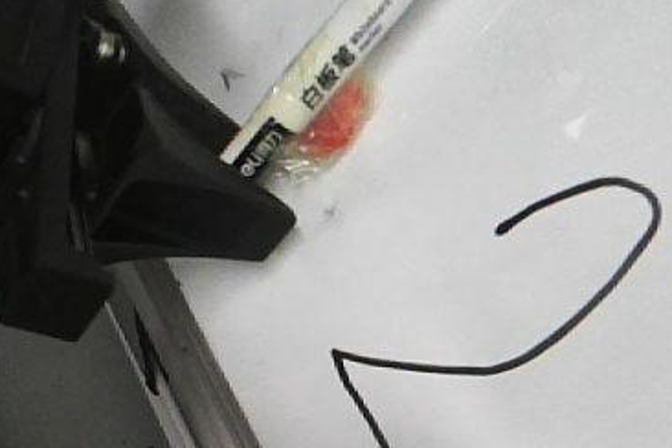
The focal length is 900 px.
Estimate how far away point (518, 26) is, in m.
0.248
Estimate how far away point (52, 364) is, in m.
1.281
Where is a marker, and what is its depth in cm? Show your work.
Location: (355, 24)
Edge pixels: (333, 17), (372, 50)
Size in the image = √((372 − 333)² + (50 − 17)²) = 51 px
True size ≈ 1.4 cm
Distance from the camera = focal length × true size ÷ size in the image = 900 × 1.4 ÷ 51 = 24.7 cm
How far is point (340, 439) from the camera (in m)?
0.277
